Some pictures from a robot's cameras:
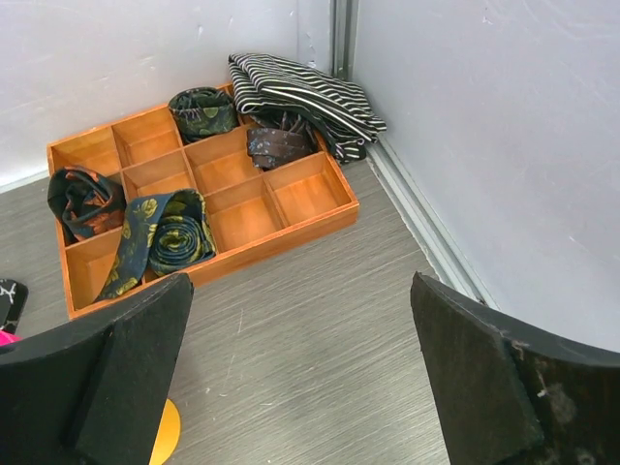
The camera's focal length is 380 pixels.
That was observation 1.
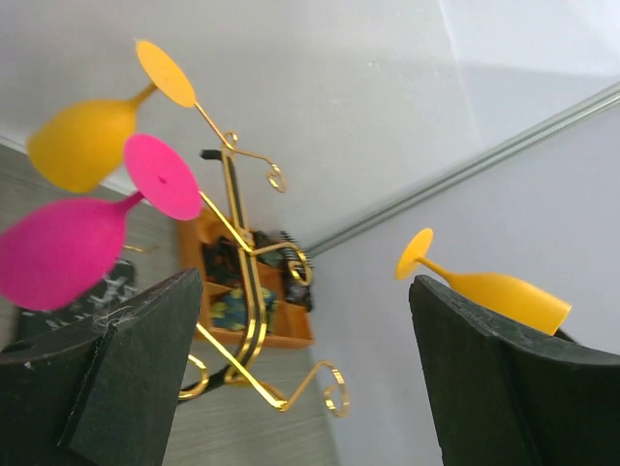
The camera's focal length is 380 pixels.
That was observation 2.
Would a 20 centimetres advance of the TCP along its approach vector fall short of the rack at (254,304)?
no
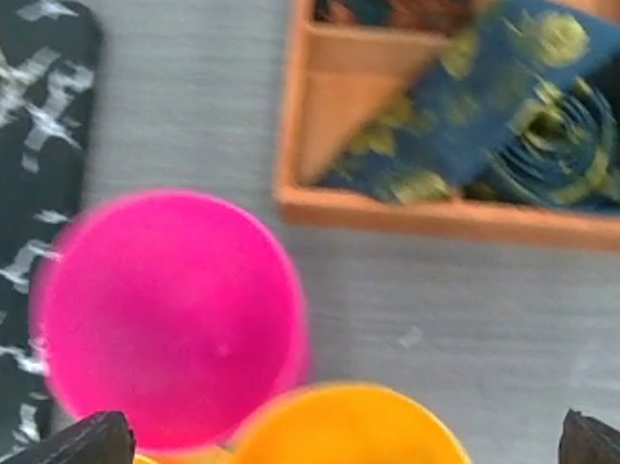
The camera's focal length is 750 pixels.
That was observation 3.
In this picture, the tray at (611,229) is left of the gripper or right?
Confirmed: right.
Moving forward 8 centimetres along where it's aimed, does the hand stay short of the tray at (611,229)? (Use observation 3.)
yes
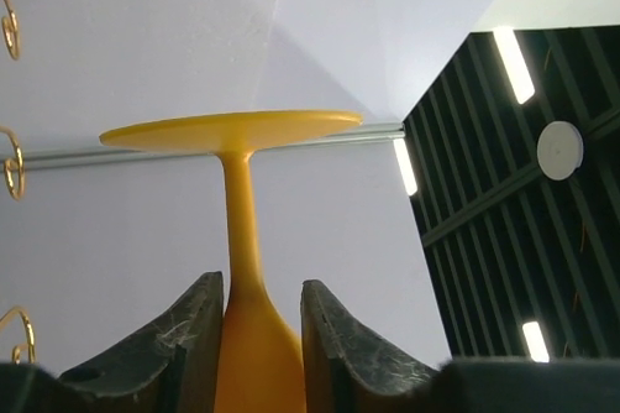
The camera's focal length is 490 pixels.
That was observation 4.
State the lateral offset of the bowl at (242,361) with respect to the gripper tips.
Probably 0.4 centimetres left.
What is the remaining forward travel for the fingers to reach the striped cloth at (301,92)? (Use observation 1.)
Roughly 35.2 centimetres ahead of the tips.
